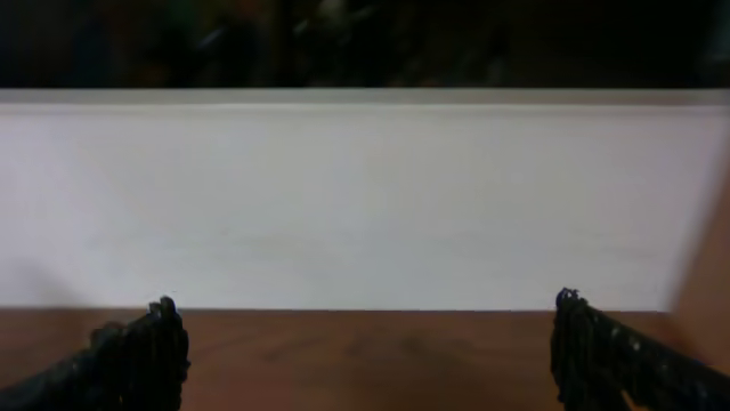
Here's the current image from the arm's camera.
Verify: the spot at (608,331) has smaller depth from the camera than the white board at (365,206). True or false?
True

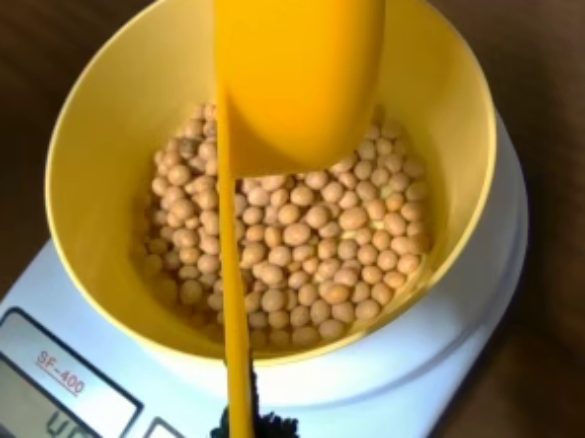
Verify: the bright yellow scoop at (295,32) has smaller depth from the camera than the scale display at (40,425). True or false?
True

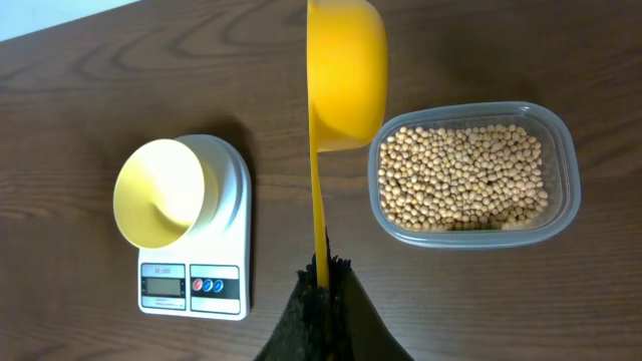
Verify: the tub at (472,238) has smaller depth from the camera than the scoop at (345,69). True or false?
False

